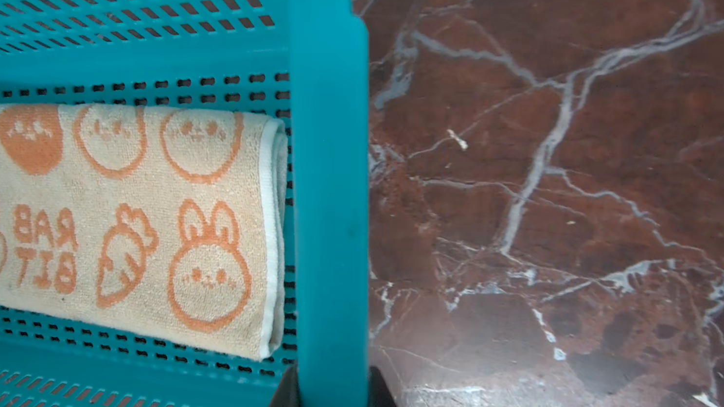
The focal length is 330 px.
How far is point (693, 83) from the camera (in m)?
0.138
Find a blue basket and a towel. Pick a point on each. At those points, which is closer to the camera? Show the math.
Blue basket: pixel (151, 7), depth ~ 15.1 cm
Towel: pixel (99, 214), depth ~ 19.1 cm
Compare the depths: 15.1 < 19.1
Closer to the camera: blue basket
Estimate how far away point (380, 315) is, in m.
0.183
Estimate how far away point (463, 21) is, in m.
0.155
